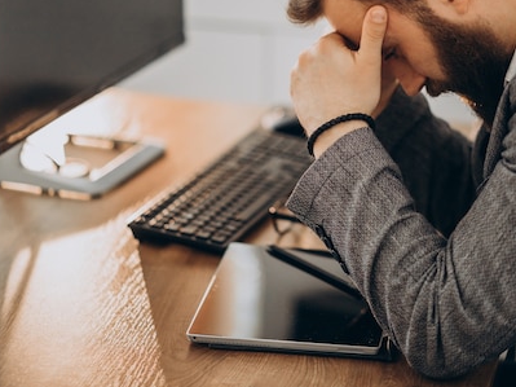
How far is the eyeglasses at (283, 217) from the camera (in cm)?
148.0
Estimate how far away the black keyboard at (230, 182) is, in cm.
151.9
